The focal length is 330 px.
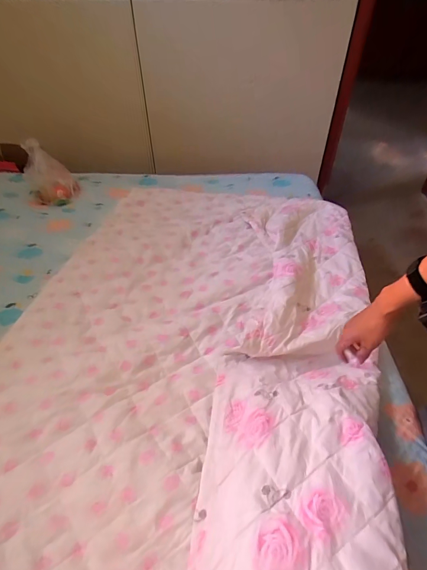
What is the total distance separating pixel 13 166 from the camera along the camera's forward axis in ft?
5.363

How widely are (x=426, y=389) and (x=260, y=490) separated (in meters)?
1.251

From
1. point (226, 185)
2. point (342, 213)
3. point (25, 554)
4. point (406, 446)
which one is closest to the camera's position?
point (25, 554)

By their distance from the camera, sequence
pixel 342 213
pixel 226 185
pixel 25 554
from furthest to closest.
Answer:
pixel 226 185 → pixel 342 213 → pixel 25 554

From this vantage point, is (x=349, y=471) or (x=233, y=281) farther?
(x=233, y=281)

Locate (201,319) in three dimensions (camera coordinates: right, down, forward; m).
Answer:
(-0.032, 0.093, 0.917)

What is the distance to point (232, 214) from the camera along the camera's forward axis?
129.0cm

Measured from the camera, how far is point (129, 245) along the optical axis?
44.70 inches

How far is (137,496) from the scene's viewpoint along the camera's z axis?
61.7 cm

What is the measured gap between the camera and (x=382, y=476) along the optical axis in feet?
1.872

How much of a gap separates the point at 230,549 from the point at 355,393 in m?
0.383

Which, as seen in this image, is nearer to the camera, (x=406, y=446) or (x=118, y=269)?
(x=406, y=446)

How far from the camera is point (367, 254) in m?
2.107

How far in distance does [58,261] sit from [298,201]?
924mm

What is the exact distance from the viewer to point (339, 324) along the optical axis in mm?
820

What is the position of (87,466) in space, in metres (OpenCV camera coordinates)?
(-0.247, 0.356, 0.658)

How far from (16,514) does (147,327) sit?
0.449 meters

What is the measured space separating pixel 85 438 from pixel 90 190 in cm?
105.1

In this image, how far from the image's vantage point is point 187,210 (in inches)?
52.08

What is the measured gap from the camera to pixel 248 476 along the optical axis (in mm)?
598

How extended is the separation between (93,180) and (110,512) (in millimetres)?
1293

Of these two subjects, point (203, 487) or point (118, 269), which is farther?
point (118, 269)

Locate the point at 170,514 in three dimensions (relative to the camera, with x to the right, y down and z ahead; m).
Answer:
(-0.078, 0.417, 0.608)
